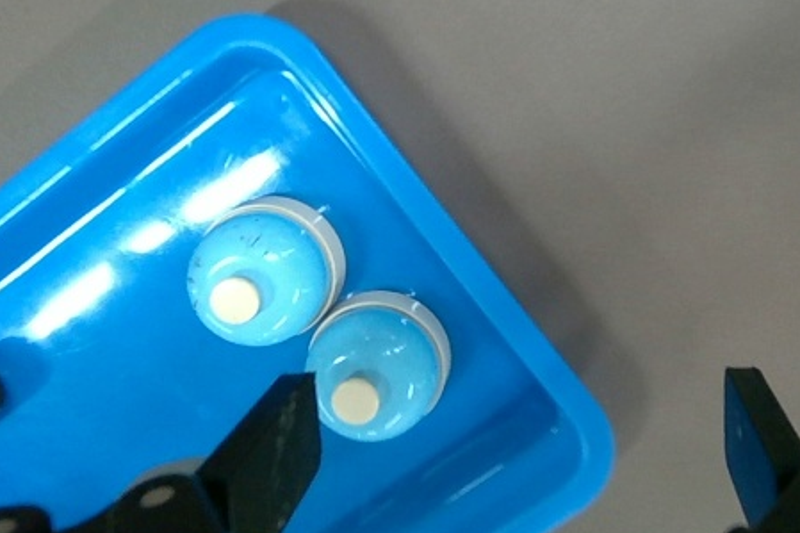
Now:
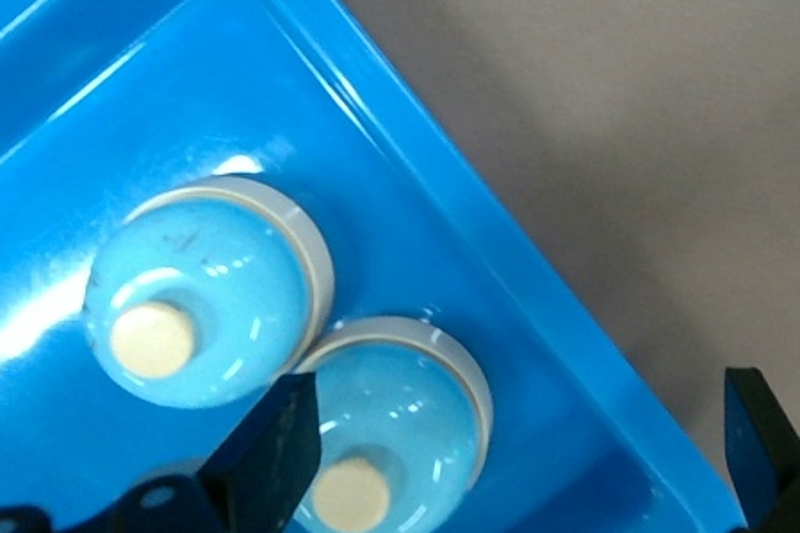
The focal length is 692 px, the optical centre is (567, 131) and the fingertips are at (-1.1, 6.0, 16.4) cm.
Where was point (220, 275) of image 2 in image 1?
[274, 261]
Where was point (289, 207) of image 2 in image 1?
[315, 216]
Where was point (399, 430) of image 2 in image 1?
[387, 363]
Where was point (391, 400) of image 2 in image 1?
[382, 344]
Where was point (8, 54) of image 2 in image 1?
[143, 121]
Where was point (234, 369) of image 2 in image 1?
[282, 322]
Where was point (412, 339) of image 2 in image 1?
[398, 306]
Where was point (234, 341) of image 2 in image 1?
[282, 303]
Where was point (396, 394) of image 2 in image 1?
[386, 341]
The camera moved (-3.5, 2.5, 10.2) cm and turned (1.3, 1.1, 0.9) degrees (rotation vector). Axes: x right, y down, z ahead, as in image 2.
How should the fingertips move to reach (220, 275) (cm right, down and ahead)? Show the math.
Same point in image 1: (274, 261)
Lens distortion: small
With the camera's turn undone = (274, 261) rotated by (-1.3, -1.1, -0.9) degrees = (259, 283)
Shift in x = 259 − 220 = 39 px
Pixels from centre = 259 − 567 = -308 px
Depth = (focal length × move right − pixels from centre × move ahead) / shift = (692 × (-3.5) − (-308) × 10.2) / 39 = (-2422 − (-3141.6)) / 39 = 719.6 / 39 = 18.5 cm
Right of the camera = (x − centre x) × depth / focal length = (220 − 567) × 18.5 / 692 = -9.3 cm
Down from the camera = (y − centre y) × depth / focal length = (275 − 131) × 18.5 / 692 = 3.8 cm
From the fingertips = (right, down, depth) − fingertips = (-9.3, 3.8, 18.5) − (-1.1, 6.0, 16.4) = (-8.2, -2.2, 2.1) cm
Between the fingers? no
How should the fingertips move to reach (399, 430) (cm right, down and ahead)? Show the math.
Same point in image 1: (387, 363)
Lens distortion: small
With the camera's turn undone = (387, 363) rotated by (-1.3, -1.1, -0.9) degrees = (375, 385)
Shift in y = 385 − 430 = -45 px
Pixels from centre = 385 − 131 = 254 px
Depth = (focal length × move down − pixels from centre × move ahead) / shift = (692 × 2.5 − 254 × 10.2) / (-45) = (1730 − 2590.8) / (-45) = -860.8 / (-45) = 19.1 cm
Right of the camera = (x − centre x) × depth / focal length = (399 − 567) × 19.1 / 692 = -4.6 cm
Down from the camera = (y − centre y) × depth / focal length = (430 − 131) × 19.1 / 692 = 8.3 cm
From the fingertips = (right, down, depth) − fingertips = (-4.6, 8.3, 19.1) − (-1.1, 6.0, 16.4) = (-3.5, 2.3, 2.7) cm
Between the fingers? no
